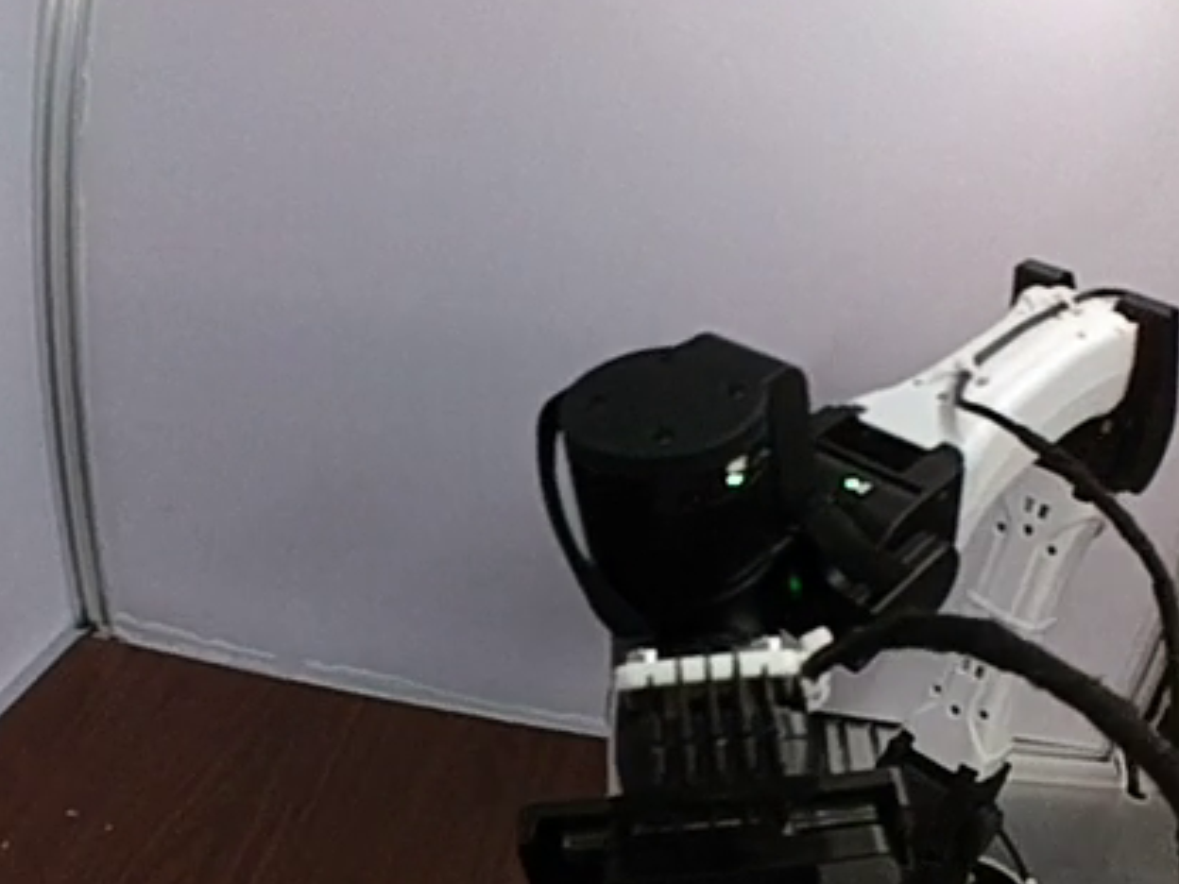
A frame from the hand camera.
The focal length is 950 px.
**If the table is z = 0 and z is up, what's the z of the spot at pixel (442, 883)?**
Its height is 0.0 centimetres.

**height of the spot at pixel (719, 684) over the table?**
It's 39.1 centimetres up.

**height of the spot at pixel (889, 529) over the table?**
It's 37.6 centimetres up.

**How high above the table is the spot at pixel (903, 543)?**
Its height is 37.0 centimetres.

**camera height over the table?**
It's 49.7 centimetres up.

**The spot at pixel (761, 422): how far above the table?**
It's 41.9 centimetres up.

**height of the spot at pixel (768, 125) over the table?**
Its height is 49.2 centimetres.

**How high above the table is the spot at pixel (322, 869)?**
Its height is 0.0 centimetres.

